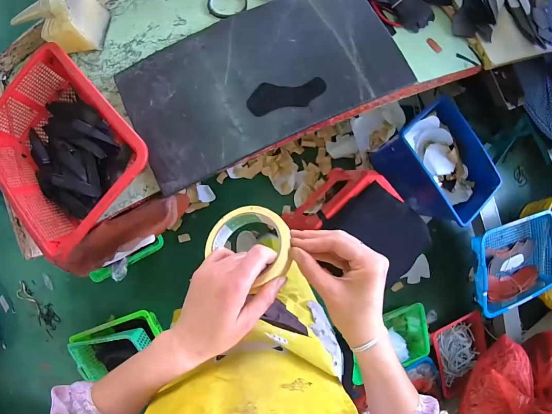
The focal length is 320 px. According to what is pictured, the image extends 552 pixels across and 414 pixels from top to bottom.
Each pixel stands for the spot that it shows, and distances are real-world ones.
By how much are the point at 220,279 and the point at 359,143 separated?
48.67 inches

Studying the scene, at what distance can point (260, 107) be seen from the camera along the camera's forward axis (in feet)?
1.966

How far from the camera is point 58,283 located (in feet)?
4.366

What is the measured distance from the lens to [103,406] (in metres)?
0.242

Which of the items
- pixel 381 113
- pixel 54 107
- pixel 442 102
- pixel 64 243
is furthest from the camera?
pixel 381 113

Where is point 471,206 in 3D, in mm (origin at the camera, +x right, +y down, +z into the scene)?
(719, -10, 1010)

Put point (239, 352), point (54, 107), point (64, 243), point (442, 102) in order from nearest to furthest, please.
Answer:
point (239, 352)
point (64, 243)
point (54, 107)
point (442, 102)

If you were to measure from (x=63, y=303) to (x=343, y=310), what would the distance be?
63.72 inches

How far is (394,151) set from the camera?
1.099 metres

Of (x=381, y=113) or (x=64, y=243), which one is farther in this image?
(x=381, y=113)

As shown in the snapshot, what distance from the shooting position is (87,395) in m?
0.249

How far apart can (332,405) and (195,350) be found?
13.4 cm

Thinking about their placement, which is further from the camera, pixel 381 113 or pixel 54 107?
pixel 381 113

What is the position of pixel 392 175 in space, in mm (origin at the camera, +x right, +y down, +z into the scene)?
(501, -136, 1300)

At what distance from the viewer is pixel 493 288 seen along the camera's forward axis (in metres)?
1.115

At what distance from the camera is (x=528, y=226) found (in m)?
1.170

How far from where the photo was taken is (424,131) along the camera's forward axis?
1.028 meters

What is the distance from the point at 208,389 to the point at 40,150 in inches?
26.10

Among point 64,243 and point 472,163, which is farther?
point 472,163

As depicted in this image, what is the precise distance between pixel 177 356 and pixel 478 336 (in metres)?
1.649

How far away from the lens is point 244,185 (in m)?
1.368

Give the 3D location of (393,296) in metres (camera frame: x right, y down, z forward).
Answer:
(0.580, 0.430, 1.434)

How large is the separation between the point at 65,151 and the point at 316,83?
538 millimetres
